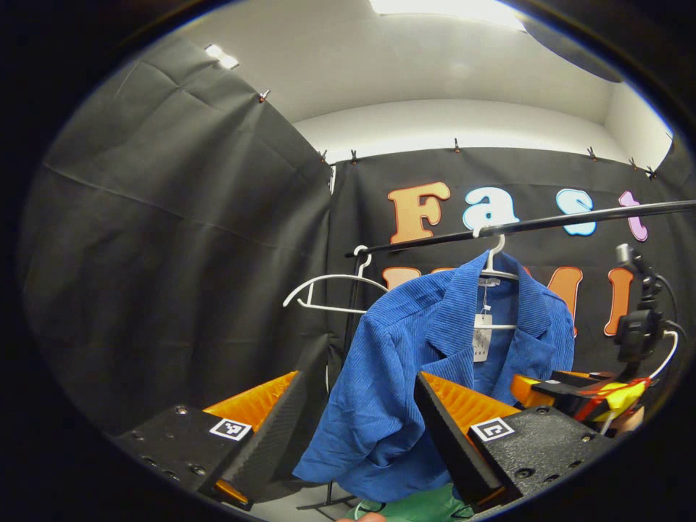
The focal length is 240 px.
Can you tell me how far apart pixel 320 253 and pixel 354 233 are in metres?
0.19

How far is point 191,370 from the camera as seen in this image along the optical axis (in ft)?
1.51

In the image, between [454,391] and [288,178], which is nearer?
[454,391]

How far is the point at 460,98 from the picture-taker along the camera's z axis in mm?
1610

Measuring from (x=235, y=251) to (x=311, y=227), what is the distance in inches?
17.12

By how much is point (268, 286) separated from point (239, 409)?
739 millimetres

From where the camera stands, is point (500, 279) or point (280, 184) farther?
point (280, 184)

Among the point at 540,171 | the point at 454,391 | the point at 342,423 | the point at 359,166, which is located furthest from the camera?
the point at 359,166

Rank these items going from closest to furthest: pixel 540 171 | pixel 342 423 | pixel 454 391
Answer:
pixel 454 391, pixel 342 423, pixel 540 171

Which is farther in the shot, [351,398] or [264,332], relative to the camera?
[264,332]

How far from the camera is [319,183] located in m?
1.13

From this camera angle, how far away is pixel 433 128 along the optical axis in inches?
64.95

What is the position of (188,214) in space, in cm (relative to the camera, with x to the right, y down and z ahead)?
(-43.5, -14.2, 50.9)

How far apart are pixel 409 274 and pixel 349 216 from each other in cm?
44.9

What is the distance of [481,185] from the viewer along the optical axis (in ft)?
2.62

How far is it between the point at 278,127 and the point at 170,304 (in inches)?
33.99

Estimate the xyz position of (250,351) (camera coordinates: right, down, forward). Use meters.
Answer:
(-0.328, 0.338, 0.667)

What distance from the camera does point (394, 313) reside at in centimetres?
31.6

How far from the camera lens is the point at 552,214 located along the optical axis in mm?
601

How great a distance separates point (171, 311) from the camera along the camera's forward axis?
45.1 cm

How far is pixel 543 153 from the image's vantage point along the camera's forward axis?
2.214ft

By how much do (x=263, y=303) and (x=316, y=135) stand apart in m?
2.31

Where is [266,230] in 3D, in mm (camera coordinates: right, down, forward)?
(-295, -123, 796)
